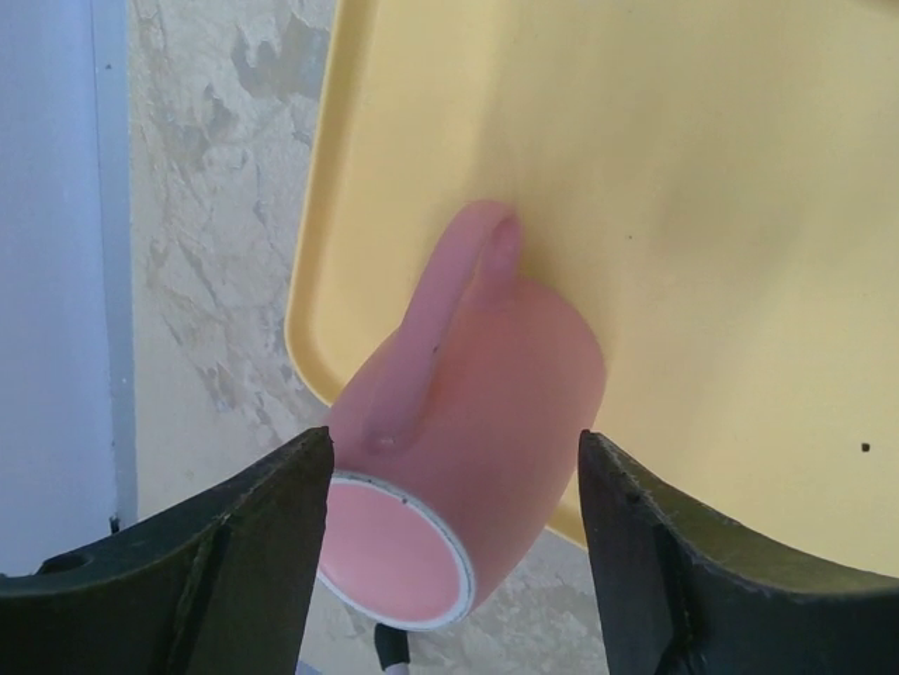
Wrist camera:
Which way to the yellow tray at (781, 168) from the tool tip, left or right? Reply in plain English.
Right, as far as I can tell.
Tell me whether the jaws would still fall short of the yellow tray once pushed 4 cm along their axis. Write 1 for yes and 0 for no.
1
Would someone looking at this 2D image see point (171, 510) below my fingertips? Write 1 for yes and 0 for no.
1.
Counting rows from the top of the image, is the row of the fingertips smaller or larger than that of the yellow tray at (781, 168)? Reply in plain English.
The row number is larger for the fingertips.
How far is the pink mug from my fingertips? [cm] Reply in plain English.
The gap is 1.1 cm.
